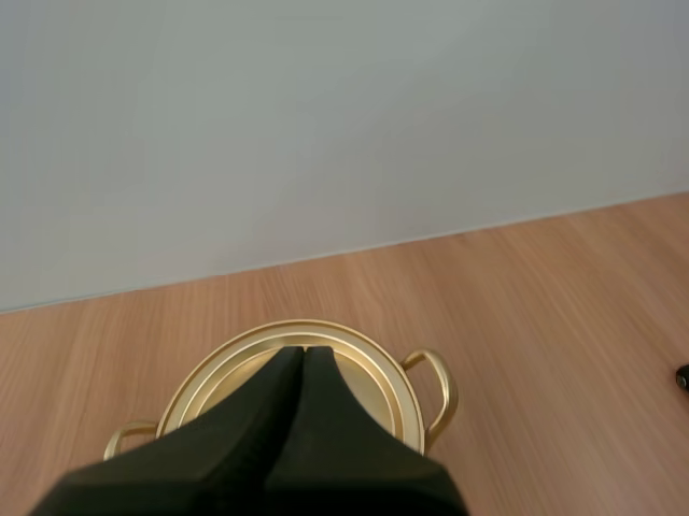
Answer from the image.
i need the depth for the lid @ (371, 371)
roughly 292 mm
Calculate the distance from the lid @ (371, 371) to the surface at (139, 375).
roughly 221 mm
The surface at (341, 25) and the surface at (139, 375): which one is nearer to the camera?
the surface at (341, 25)
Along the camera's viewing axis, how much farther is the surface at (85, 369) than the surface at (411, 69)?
roughly 52 mm
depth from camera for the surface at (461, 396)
roughly 344 mm
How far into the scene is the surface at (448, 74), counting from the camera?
roughly 337 mm
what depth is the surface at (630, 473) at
roughly 297 mm
